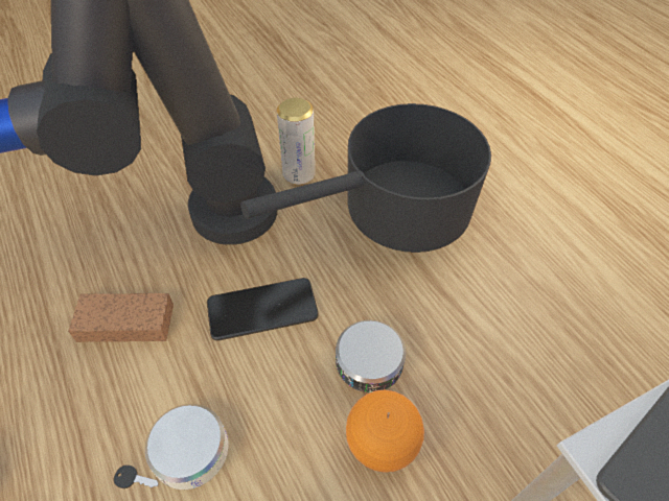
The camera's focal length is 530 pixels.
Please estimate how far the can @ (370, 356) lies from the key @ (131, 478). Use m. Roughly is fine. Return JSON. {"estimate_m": 0.30}
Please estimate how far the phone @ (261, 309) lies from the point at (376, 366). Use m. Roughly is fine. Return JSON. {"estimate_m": 0.18}
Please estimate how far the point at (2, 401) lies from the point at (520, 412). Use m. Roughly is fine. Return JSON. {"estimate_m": 0.61}
